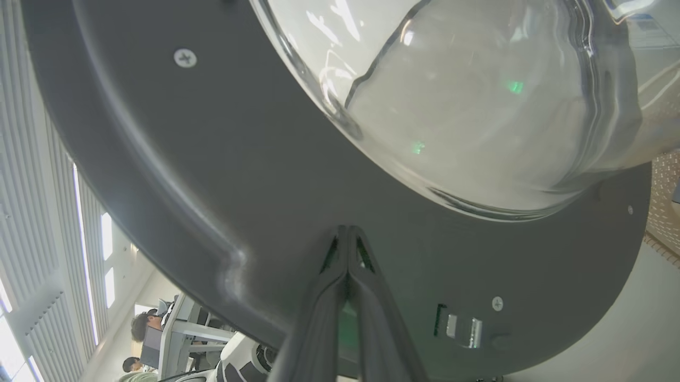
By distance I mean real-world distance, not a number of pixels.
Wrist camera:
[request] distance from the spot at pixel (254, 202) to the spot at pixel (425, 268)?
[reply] 63 millimetres
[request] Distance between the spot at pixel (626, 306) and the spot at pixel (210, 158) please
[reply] 564 millimetres
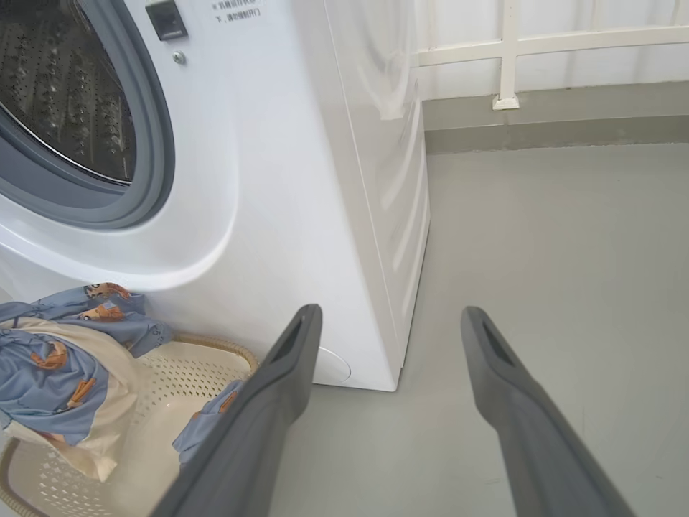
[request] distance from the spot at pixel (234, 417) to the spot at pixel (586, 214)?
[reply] 775 millimetres
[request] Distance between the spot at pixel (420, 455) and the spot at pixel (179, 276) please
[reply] 346 millimetres
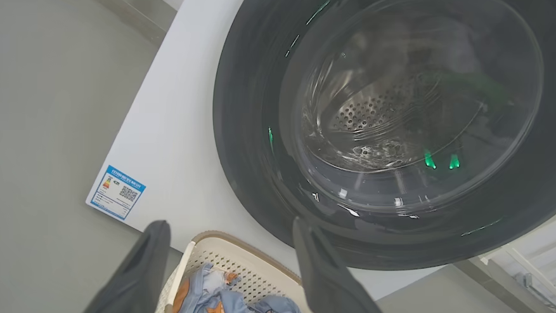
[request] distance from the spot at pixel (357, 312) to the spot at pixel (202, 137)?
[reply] 374 millimetres
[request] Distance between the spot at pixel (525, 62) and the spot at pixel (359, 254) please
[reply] 318 millimetres
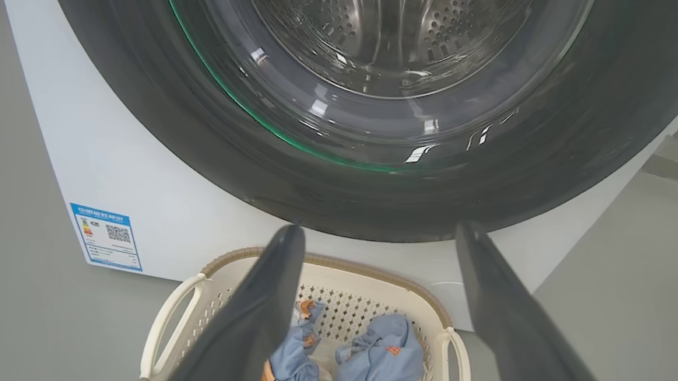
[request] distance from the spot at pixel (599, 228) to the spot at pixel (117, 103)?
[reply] 933 millimetres
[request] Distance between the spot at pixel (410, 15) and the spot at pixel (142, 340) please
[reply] 473 millimetres
